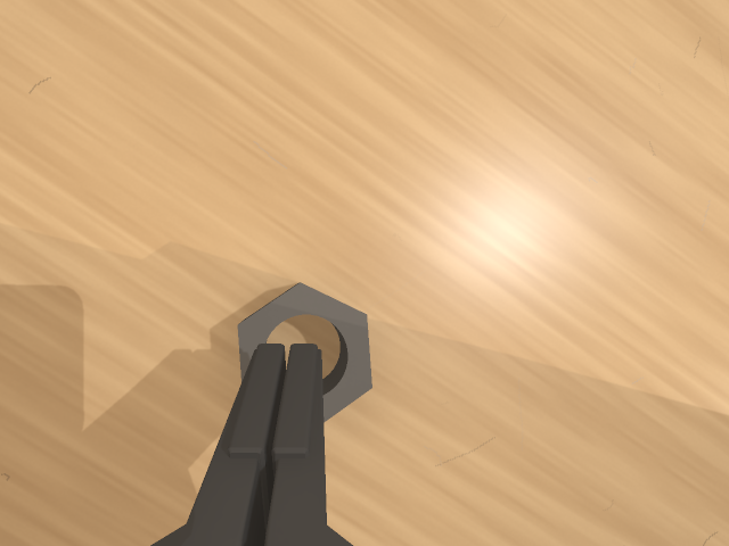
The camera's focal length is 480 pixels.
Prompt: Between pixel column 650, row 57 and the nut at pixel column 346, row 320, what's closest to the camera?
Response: the nut at pixel column 346, row 320

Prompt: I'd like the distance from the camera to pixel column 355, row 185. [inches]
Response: about 5.4 in

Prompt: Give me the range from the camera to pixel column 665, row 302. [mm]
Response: about 153 mm

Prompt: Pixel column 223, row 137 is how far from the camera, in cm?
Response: about 13.2 cm

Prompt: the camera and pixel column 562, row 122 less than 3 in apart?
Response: nope

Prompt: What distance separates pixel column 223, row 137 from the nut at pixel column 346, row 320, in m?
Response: about 0.062 m

